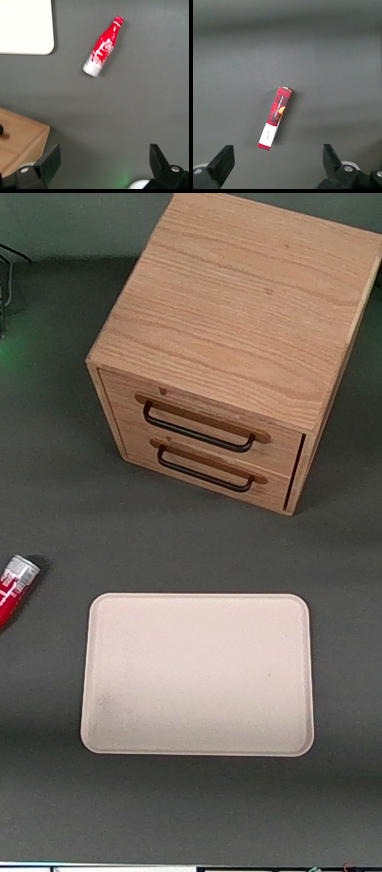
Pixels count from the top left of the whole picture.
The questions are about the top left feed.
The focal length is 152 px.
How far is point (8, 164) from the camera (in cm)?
35.4
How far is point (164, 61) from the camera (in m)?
0.50
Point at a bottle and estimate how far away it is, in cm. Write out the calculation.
Pixel: (103, 47)
Edge pixels: (88, 74), (121, 17)
Apparent size = sqrt((121 - 88)^2 + (74 - 17)^2) = 66 px
Actual size: about 19.2 cm
Distance = focal length * actual size / apparent size = 152 * 19.2 / 66 = 44.2 cm
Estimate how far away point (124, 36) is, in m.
0.48
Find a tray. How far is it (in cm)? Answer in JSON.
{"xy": [16, 27], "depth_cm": 47.1}
